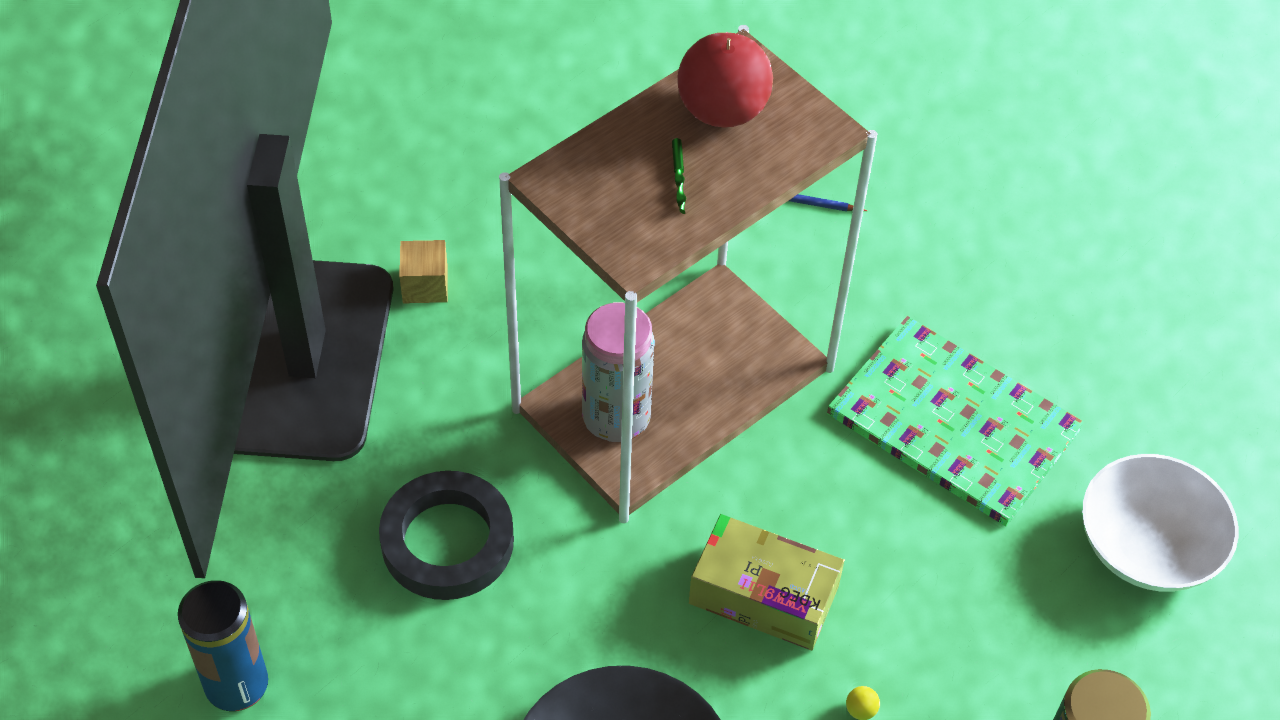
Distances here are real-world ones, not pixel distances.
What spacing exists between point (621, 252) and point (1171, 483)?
0.578 metres

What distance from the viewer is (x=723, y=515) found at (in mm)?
1653

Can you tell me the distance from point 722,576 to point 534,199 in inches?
14.32

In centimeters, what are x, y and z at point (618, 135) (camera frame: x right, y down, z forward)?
(-1.7, -17.8, 153.0)

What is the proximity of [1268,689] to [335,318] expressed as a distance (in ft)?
2.928

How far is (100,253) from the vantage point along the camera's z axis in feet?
6.109

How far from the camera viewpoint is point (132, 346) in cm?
126.8

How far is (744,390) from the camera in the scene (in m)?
1.771

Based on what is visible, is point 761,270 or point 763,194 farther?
point 761,270

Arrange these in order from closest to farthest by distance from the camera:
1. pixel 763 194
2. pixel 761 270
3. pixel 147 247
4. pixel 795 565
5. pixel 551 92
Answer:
pixel 147 247, pixel 763 194, pixel 795 565, pixel 761 270, pixel 551 92

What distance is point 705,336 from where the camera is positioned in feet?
5.921

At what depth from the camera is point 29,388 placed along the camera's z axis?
177.0 cm

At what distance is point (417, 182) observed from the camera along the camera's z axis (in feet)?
6.309

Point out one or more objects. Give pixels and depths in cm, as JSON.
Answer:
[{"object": "jar", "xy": [609, 372], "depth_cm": 164.1}, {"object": "block", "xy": [423, 271], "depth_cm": 180.6}]

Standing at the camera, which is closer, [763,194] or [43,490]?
[763,194]

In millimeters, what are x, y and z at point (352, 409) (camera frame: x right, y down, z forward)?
(-261, 45, 1753)

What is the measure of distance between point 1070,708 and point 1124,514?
0.946 ft

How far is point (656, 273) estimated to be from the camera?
1.451 meters
